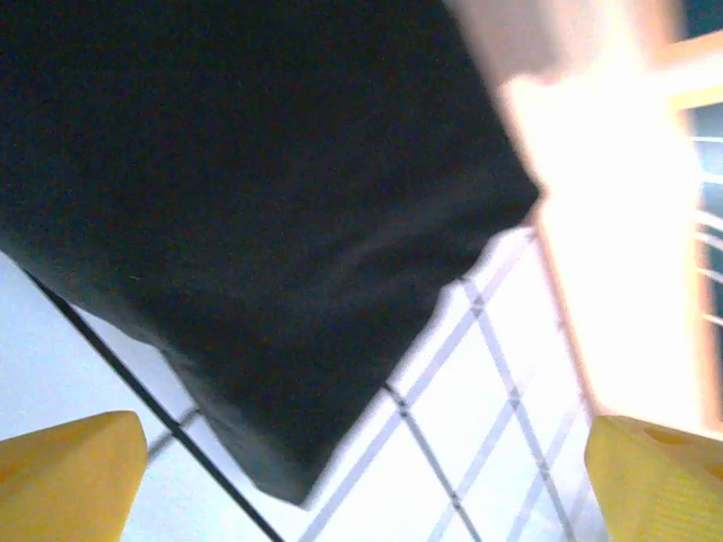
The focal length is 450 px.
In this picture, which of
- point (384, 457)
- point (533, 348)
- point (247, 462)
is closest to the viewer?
point (247, 462)

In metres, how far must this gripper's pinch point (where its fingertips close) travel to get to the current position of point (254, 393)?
0.084

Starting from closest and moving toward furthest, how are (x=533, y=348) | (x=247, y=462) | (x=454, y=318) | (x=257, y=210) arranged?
(x=257, y=210) < (x=247, y=462) < (x=454, y=318) < (x=533, y=348)

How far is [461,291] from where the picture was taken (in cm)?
31.7

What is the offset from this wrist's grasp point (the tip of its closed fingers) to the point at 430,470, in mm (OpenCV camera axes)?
(47, 98, 206)

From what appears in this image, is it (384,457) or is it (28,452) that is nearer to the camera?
(28,452)

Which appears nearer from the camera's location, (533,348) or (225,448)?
(225,448)

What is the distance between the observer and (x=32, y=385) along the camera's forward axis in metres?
0.151

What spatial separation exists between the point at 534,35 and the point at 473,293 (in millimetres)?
182

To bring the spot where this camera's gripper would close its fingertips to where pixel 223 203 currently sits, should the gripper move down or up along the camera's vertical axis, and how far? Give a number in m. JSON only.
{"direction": "up", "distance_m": 0.058}

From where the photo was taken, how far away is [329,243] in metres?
0.184

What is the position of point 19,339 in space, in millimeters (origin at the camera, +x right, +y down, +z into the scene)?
(-114, 22, 148)

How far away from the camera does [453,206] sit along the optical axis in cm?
23.3

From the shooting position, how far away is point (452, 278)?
0.243m

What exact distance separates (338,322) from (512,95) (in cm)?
24.2

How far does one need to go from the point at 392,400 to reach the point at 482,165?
147 mm

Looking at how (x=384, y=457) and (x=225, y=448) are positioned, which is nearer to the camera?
(x=225, y=448)

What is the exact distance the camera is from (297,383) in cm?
18.1

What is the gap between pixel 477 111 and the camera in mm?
237

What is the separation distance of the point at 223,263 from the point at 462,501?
0.273m

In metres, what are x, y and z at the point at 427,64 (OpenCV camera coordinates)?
(0.034, -0.103, 0.219)

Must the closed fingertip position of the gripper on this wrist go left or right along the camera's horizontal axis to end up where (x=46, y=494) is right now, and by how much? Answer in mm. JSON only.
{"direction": "left", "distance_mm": 49}

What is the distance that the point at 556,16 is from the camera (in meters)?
0.290

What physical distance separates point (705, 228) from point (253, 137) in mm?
329

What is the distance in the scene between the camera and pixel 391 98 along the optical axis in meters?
0.204

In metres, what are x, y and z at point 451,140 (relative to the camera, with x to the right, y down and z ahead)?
(0.047, -0.068, 0.226)
